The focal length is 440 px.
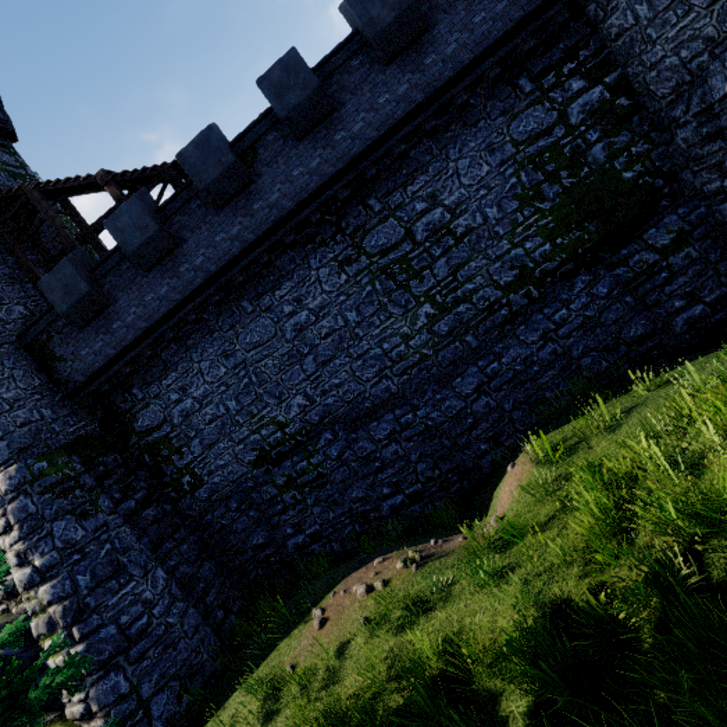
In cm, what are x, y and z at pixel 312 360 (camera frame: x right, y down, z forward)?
(-168, -11, 1414)

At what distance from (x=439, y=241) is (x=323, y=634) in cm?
1051

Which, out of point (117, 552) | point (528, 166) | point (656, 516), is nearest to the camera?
point (656, 516)

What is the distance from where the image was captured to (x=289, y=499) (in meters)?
14.6

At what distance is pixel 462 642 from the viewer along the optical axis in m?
6.61

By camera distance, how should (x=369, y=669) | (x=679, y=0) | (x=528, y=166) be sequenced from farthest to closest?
(x=528, y=166) → (x=679, y=0) → (x=369, y=669)

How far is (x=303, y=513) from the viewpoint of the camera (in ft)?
47.9

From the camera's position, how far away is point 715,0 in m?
9.36

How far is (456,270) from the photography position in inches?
524

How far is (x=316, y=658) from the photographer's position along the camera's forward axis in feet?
29.8

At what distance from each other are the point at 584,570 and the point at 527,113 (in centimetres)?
1140

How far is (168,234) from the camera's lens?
506 inches

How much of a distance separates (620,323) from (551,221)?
3.39 meters

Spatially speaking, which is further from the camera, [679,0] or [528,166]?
[528,166]

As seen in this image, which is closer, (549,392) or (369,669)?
(369,669)

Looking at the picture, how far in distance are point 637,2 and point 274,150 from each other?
30.5 ft

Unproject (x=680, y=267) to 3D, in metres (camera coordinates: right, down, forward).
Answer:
(8.29, -2.55, 12.30)

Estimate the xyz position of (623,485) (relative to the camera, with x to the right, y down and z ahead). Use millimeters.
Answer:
(3855, 1816, 6983)

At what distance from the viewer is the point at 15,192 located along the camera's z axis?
49.0 ft

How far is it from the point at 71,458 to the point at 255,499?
579cm

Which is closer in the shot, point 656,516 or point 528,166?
point 656,516

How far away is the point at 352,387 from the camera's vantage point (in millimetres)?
14244

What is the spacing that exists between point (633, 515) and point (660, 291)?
8.87m
